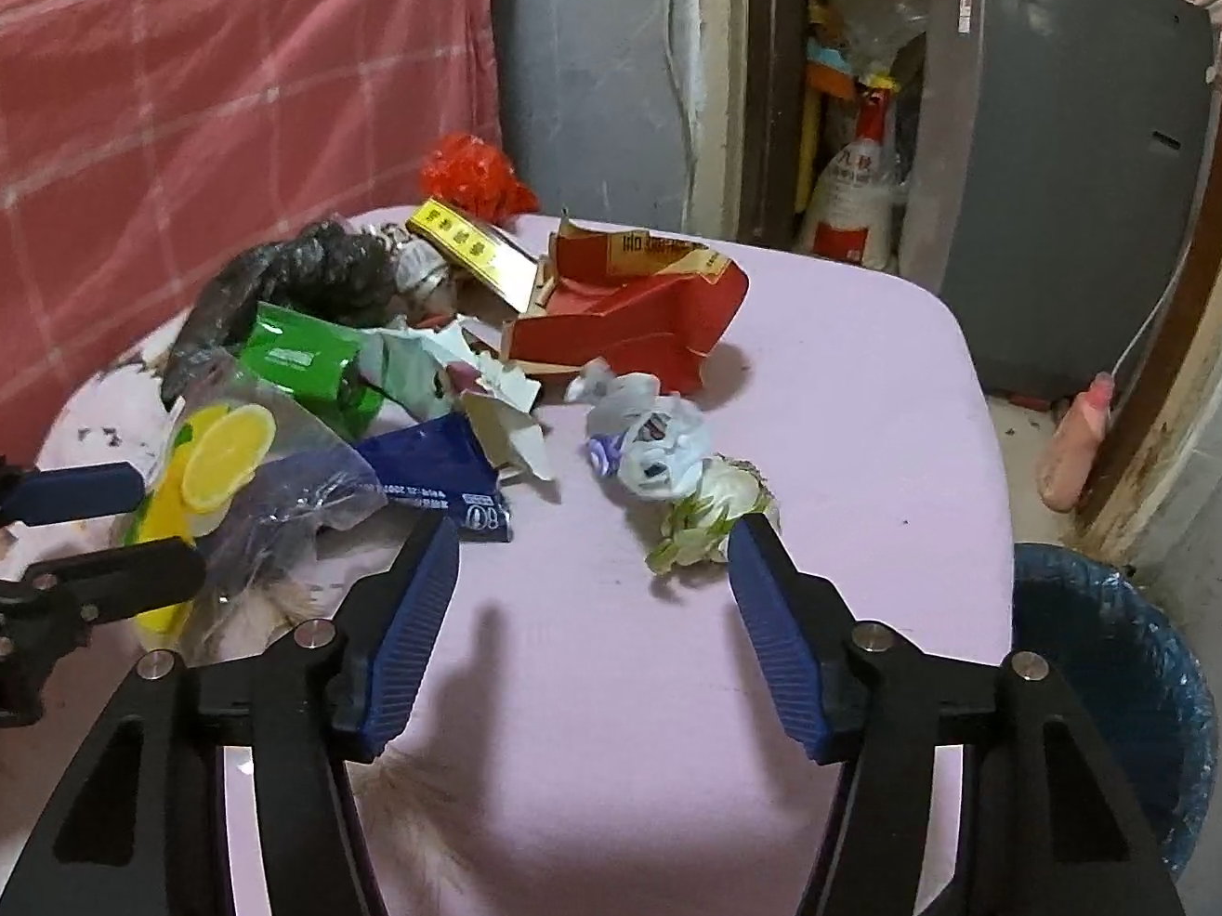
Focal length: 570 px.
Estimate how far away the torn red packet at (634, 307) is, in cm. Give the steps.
Real size ≈ 7.3 cm
Opposite edges: (534, 293), (729, 321)
Size in the image = √((729 − 534)² + (321 − 293)²) = 197 px
Depth = focal length × real size / size in the image = 570 × 7.3 / 197 = 21.1 cm
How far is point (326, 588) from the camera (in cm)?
15.2
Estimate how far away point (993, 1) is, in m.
0.558
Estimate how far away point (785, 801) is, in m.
0.098
